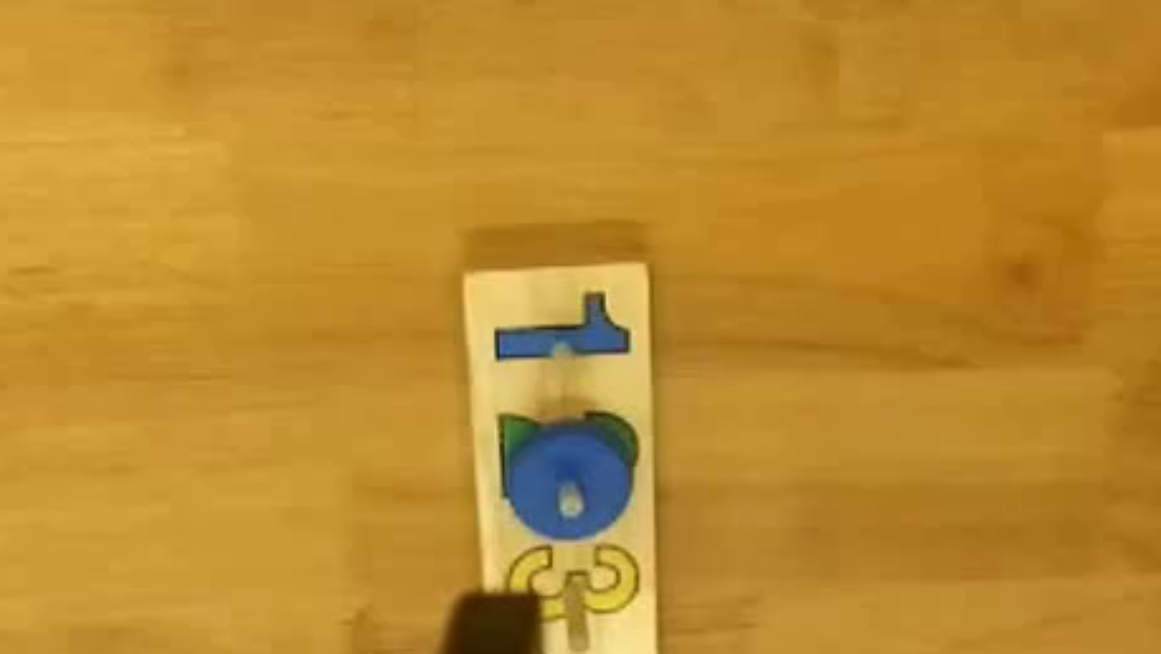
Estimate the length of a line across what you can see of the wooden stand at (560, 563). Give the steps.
Physical size ~ 5.5 cm
Endpoints: (480, 565), (655, 561)
Apparent size = sqrt((655 - 480)**2 + (565 - 561)**2) = 175 px
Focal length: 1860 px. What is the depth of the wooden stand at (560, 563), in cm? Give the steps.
Depth = focal length * physical size / apparent size = 1860 * 5.5 / 175 = 58.5 cm
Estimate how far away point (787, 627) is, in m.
0.611
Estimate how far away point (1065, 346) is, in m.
0.580
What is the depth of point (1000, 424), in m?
0.589
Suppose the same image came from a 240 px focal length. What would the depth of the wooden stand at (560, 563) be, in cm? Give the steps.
Depth = focal length * physical size / apparent size = 240 * 5.5 / 175 = 7.5 cm
